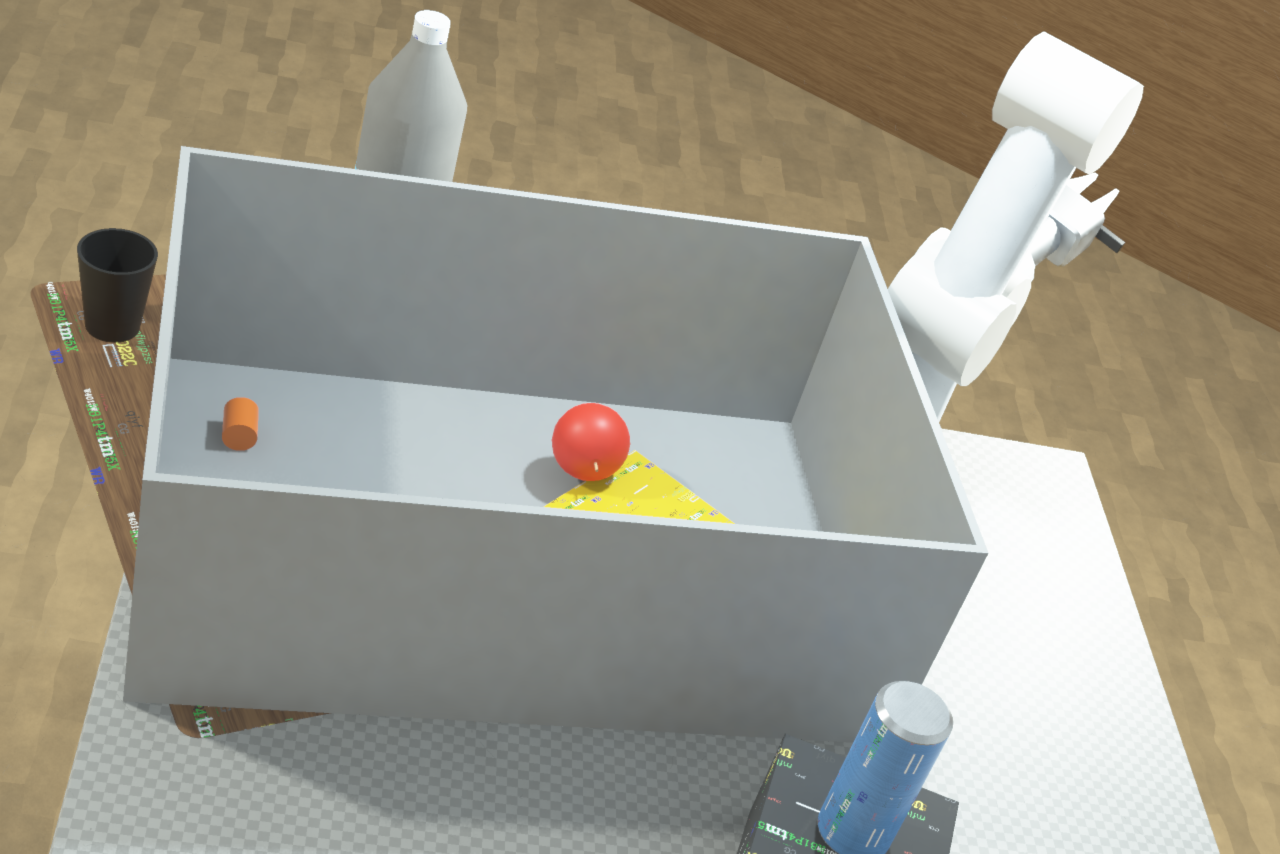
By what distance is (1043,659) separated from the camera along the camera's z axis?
61.76 inches

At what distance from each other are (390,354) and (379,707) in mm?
393

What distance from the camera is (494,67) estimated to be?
403.7 centimetres

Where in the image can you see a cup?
(115, 281)

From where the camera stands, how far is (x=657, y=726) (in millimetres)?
1392

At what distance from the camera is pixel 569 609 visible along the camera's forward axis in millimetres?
1292

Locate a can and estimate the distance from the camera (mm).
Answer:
[885,769], 1163 mm

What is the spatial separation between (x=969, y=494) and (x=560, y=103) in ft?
8.027

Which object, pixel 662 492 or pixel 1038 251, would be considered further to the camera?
pixel 1038 251

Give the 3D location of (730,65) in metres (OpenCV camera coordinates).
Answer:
(0.219, -0.873, 4.321)

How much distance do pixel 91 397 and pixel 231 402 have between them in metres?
0.121

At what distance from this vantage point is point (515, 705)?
4.442 feet

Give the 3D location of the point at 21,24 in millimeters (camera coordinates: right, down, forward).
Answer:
(-1279, -832, 3698)

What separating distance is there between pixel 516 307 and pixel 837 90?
9.262 ft

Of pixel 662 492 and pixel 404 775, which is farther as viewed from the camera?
pixel 662 492

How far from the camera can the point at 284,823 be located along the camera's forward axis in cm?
125.0

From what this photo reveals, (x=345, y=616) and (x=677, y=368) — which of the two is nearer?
(x=345, y=616)

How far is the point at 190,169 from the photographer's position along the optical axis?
146.2cm

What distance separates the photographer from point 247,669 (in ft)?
4.231
